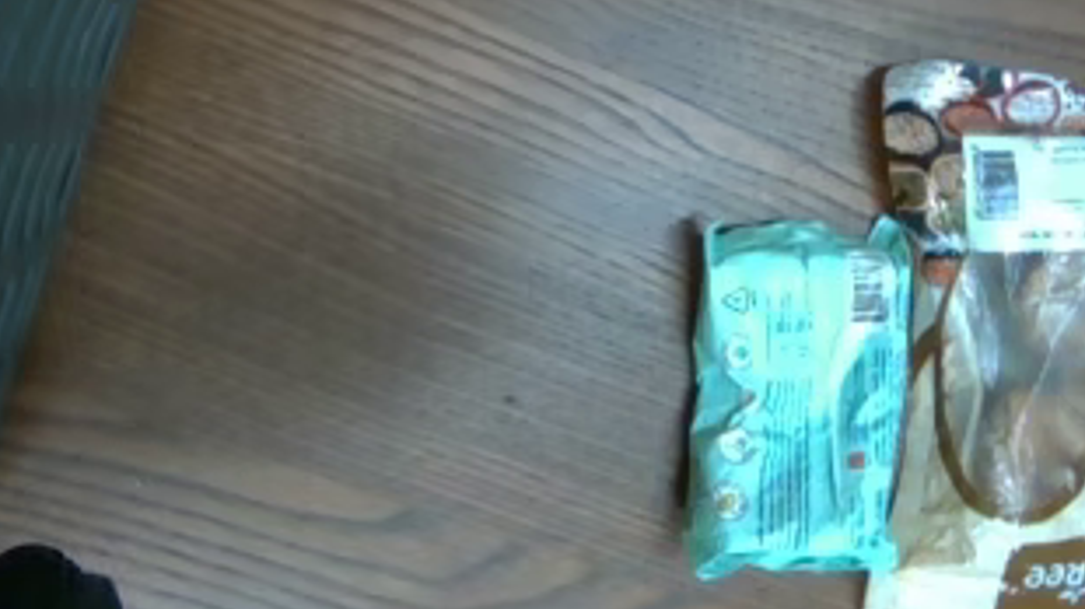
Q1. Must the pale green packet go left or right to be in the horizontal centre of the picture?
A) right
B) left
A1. B

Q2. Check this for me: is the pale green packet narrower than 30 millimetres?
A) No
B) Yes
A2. A

